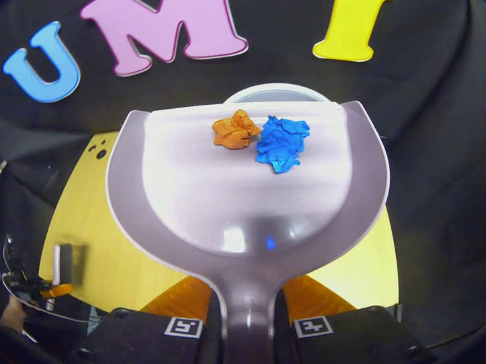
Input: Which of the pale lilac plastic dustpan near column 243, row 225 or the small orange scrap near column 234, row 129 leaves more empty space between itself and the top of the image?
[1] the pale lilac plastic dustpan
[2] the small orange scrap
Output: 1
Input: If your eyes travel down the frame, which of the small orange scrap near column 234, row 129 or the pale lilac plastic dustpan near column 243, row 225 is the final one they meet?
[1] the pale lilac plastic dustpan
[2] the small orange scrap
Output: 1
